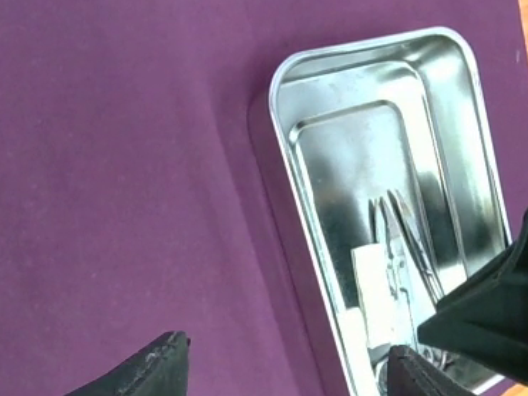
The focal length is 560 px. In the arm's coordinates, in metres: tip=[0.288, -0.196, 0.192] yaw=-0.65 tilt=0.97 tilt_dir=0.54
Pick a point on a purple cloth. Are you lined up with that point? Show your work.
Purple cloth: pixel (46, 202)
Spot straight below the gripper: (134, 309)
Error right in the image: about -0.047 m
Error up in the image: about 0.055 m
Image right, in the arm's axes = (cos(yaw), sin(yaw)) = (cos(-0.65), sin(-0.65)) = (0.796, -0.605)
Image up, in the arm's axes = (-sin(yaw), cos(yaw)) = (0.605, 0.796)
Move = error right * image right + error up * image up = -0.047 * (0.796, -0.605) + 0.055 * (0.605, 0.796) = (-0.004, 0.072) m
Goal = tip + move = (0.288, -0.196) + (-0.004, 0.072) = (0.284, -0.124) m
Distance to move = sqrt((-0.004)^2 + 0.072^2) = 0.072 m
Lined up (within 0.02 m)? 0.072 >= 0.02, so no
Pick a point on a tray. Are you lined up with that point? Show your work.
Tray: pixel (372, 117)
Spot straight below the gripper: (134, 309)
Error right in the image: about 0.156 m
Error up in the image: about 0.131 m
Image right, in the arm's axes = (cos(yaw), sin(yaw)) = (cos(-0.65), sin(-0.65)) = (0.796, -0.605)
Image up, in the arm's axes = (-sin(yaw), cos(yaw)) = (0.605, 0.796)
Move = error right * image right + error up * image up = 0.156 * (0.796, -0.605) + 0.131 * (0.605, 0.796) = (0.203, 0.010) m
Goal = tip + move = (0.288, -0.196) + (0.203, 0.010) = (0.491, -0.186) m
Distance to move = sqrt(0.203^2 + 0.010^2) = 0.203 m
Lined up (within 0.02 m)? 0.203 >= 0.02, so no
